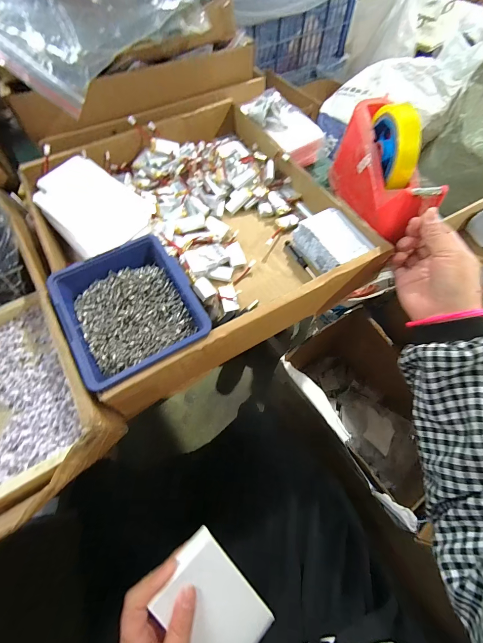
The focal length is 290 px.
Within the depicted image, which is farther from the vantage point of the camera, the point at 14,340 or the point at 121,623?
the point at 14,340

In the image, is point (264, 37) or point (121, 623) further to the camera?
point (264, 37)

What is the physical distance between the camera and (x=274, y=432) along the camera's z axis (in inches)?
27.28

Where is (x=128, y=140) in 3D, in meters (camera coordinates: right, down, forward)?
(-0.171, -0.273, 0.443)

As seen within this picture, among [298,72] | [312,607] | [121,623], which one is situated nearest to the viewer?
[121,623]

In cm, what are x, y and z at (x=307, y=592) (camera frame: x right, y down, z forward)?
(7.2, 29.5, 31.9)

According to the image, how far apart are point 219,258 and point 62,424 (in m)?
0.250

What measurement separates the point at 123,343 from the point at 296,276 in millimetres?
220

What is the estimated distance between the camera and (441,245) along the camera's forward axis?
0.939ft

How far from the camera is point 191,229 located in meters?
0.402

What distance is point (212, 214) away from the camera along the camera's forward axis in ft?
1.368

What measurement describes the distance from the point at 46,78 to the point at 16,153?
261 mm

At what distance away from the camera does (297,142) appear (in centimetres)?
44.4

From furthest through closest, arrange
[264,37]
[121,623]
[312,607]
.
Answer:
1. [264,37]
2. [312,607]
3. [121,623]

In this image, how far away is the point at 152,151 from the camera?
0.440 m

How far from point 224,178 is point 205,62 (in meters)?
0.208

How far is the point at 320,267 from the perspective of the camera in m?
0.371

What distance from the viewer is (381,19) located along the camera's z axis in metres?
1.233

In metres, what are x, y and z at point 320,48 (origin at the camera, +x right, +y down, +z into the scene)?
(0.347, -1.195, 1.285)

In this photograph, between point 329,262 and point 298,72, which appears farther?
point 298,72

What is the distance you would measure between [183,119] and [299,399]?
2.078ft

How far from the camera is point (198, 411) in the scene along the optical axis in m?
1.035

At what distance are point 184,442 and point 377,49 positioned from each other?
1.770 meters
